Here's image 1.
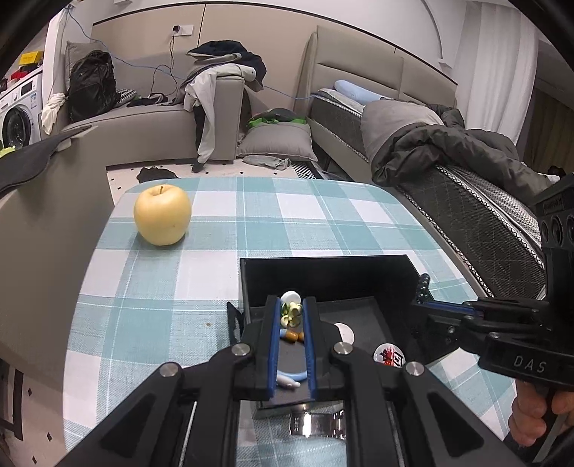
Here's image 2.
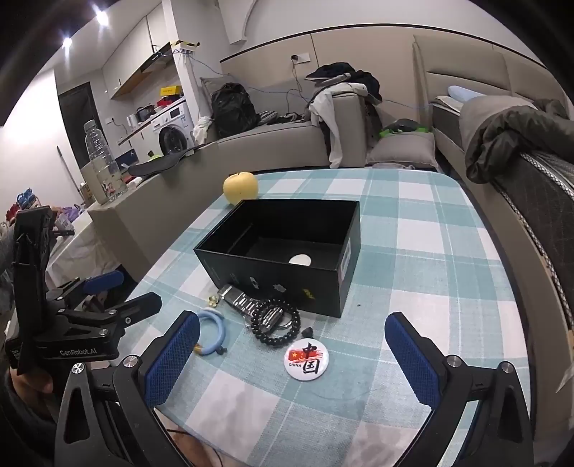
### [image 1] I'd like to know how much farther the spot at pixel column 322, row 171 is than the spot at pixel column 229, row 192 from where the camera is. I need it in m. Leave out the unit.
1.043

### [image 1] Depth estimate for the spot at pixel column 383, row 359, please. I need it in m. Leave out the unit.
0.192

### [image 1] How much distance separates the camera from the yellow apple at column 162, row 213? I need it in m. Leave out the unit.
0.232

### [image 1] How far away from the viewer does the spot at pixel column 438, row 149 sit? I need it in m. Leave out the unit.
0.600

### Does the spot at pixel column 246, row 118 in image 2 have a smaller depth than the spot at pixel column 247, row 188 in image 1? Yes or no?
No

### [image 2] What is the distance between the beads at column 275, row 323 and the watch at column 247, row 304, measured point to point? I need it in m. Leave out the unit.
0.041

